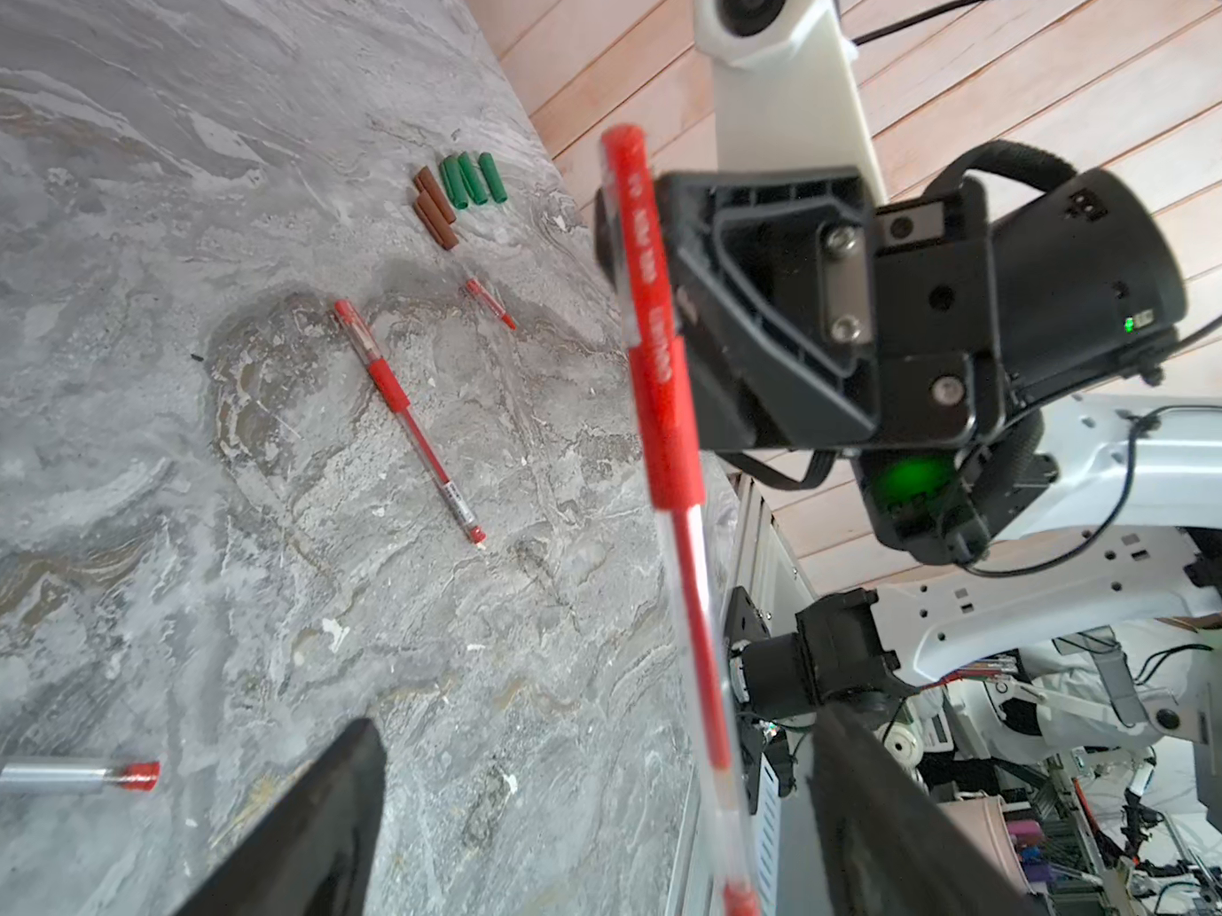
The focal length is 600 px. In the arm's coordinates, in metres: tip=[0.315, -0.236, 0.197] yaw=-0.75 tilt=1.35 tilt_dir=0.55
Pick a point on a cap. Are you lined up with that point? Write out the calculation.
Cap: at (633, 221)
Where the gripper would land if it went straight down: (118, 872)
Gap right in the picture ≈ -0.033 m, ignoring height (the point only appears right of the landing spot because of the viewpoint)
Gap up in the picture ≈ 0.063 m
Picture right, in the arm's axes = (cos(yaw), sin(yaw)) = (cos(-0.75), sin(-0.75)) = (0.732, -0.682)
Picture up, in the arm's axes = (-sin(yaw), cos(yaw)) = (0.682, 0.732)
Move = gap right × picture right + gap up × picture up = -0.033 × (0.732, -0.682) + 0.063 × (0.682, 0.732) = (0.019, 0.069) m
New position = tip + move = (0.315, -0.236) + (0.019, 0.069) = (0.334, -0.167) m
Length of the move = √(0.019² + 0.069²) = 0.072 m
Lined up (within 0.02 m)? 0.072 ≥ 0.02, so no
